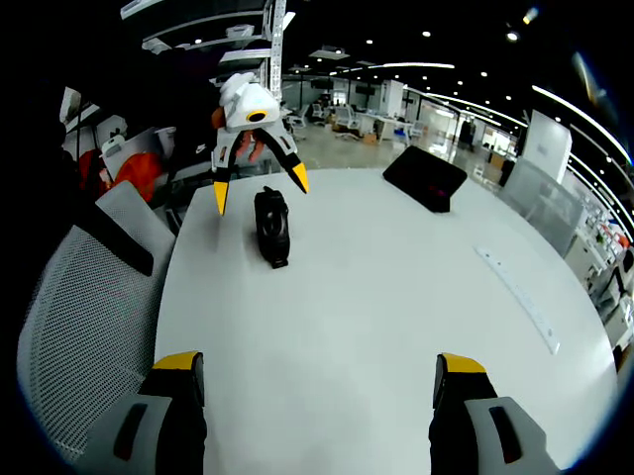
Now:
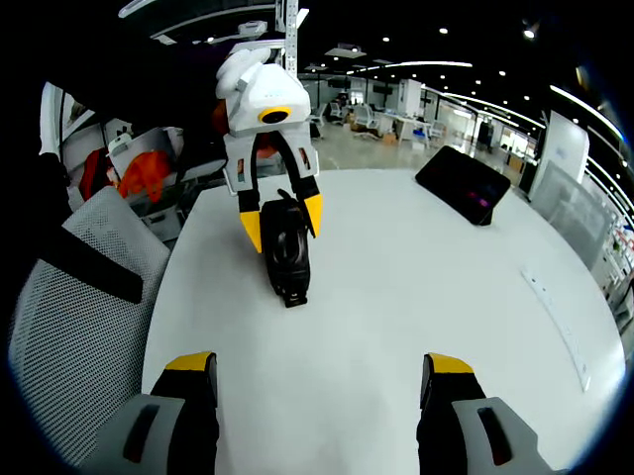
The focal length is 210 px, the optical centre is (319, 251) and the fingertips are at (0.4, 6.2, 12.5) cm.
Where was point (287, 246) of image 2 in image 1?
[274, 222]
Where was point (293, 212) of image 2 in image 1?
[277, 198]
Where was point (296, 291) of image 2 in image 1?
[280, 255]
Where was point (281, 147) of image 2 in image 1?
[266, 139]
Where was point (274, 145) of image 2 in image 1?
[261, 139]
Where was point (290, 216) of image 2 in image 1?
[275, 201]
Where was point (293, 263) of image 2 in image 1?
[278, 234]
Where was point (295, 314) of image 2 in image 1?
[279, 273]
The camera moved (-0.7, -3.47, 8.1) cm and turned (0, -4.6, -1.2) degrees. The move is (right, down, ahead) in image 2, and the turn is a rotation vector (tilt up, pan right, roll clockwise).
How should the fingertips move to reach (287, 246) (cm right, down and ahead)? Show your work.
Match in image 1: (274, 222)
Lens distortion: small
Corrected for the turn = (274, 222) rotated by (0, 4.6, 1.2) degrees = (292, 222)
Parallax in y = 222 - 246 = -24 px
Pixels from centre = 222 - 251 = -29 px
Depth = (focal length * move down - pixels from centre * move ahead) / parallax = (210 * (-3.47) - (-29) * 8.1) / (-24) = (-728.7 - (-234.9)) / (-24) = -493.8 / (-24) = 20.6 cm
Right of the camera = (x - centre x) * depth / focal length = (287 - 319) * 20.6 / 210 = -3.1 cm
Down from the camera = (y - centre y) * depth / focal length = (246 - 251) * 20.6 / 210 = -0.5 cm
From the fingertips = (right, down, depth) - fingertips = (-3.1, -0.5, 20.6) - (0.4, 6.2, 12.5) = (-3.5, -6.7, 8.1) cm
Between the fingers? no
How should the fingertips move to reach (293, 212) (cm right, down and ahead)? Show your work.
Match in image 1: (277, 198)
Lens distortion: too large to triangulate
Depth ~ 20.3 cm
Right of the camera ~ -2.6 cm
Down from the camera ~ -3.9 cm
From the fingertips = (right, down, depth) - fingertips = (-2.6, -3.9, 20.3) - (0.4, 6.2, 12.5) = (-3.0, -10.1, 7.8) cm
Between the fingers? no
